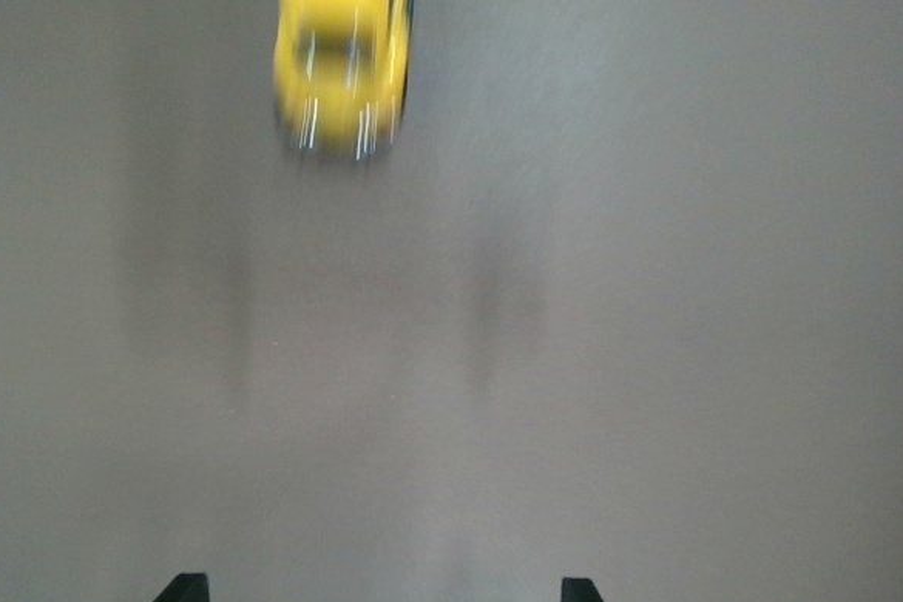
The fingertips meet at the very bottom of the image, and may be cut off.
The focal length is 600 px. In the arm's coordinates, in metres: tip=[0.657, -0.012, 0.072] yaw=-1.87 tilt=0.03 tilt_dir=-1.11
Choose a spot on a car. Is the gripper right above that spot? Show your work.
Car: at (341, 70)
Spot straight below the gripper: (396, 510)
Error right in the picture: about -0.014 m
Error up in the picture: about 0.152 m
Picture right, in the arm's axes = (cos(yaw), sin(yaw)) = (cos(-1.87), sin(-1.87)) = (-0.295, -0.956)
Picture up, in the arm's axes = (-sin(yaw), cos(yaw)) = (0.956, -0.295)
Move = error right * picture right + error up * picture up = -0.014 * (-0.295, -0.956) + 0.152 * (0.956, -0.295) = (0.149, -0.031) m
Target = tip + move = (0.657, -0.012) + (0.149, -0.031) = (0.806, -0.043) m
Distance to move = sqrt(0.149^2 + (-0.031)^2) = 0.152 m
Lined up (within 0.02 m)? 0.152 >= 0.02, so no
